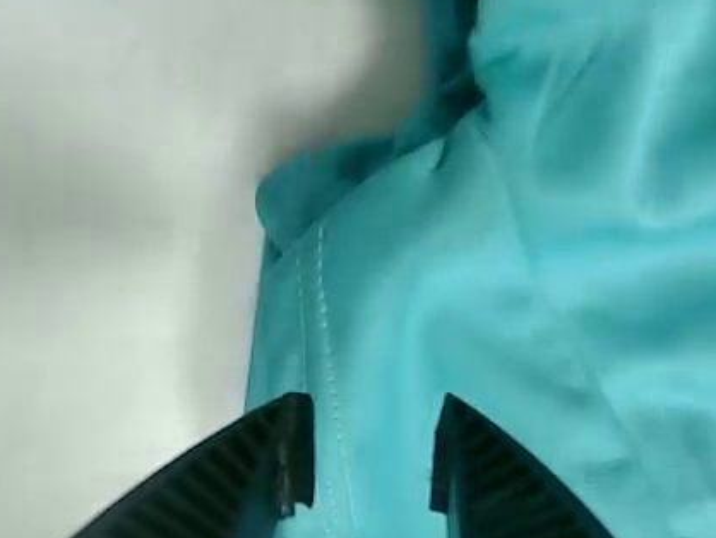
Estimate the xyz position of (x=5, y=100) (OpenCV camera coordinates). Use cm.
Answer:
(-7.7, -3.7, 16.8)

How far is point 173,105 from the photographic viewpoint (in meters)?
0.173

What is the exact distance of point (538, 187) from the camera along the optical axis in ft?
0.576

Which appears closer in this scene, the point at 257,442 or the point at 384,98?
the point at 257,442

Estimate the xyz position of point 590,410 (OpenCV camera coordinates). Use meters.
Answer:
(0.055, 0.034, 0.187)

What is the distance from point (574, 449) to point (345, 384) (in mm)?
61

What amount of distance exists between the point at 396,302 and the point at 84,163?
0.250 ft

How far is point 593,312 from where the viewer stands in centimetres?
18.4

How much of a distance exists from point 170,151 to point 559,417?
109 millimetres

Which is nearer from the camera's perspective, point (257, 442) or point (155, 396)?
point (257, 442)

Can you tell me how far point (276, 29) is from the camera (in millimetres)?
173

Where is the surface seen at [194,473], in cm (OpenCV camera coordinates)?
(-2.3, 2.9, 10.7)

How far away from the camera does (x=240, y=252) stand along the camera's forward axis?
0.595ft

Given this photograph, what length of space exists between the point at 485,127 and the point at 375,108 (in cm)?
2.5

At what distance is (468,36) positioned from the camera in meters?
0.177

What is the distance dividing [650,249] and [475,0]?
69mm

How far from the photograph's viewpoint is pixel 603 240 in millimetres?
179

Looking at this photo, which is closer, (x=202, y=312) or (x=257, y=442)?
(x=257, y=442)

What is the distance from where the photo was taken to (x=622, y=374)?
0.189 metres

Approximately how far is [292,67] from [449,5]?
0.124 ft

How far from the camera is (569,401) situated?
0.185 m
